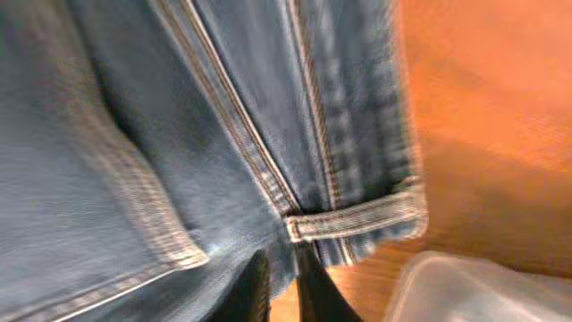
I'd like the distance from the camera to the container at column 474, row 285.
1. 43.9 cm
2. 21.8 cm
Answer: 2. 21.8 cm
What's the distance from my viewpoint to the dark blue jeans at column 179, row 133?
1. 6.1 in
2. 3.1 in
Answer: 1. 6.1 in
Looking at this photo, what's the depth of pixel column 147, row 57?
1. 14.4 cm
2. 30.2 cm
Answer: 1. 14.4 cm
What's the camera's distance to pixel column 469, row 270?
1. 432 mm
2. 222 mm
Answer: 2. 222 mm
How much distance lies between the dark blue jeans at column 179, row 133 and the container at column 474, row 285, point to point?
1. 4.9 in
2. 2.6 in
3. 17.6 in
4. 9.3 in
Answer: 4. 9.3 in
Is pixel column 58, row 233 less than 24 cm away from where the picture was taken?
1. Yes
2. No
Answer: 1. Yes
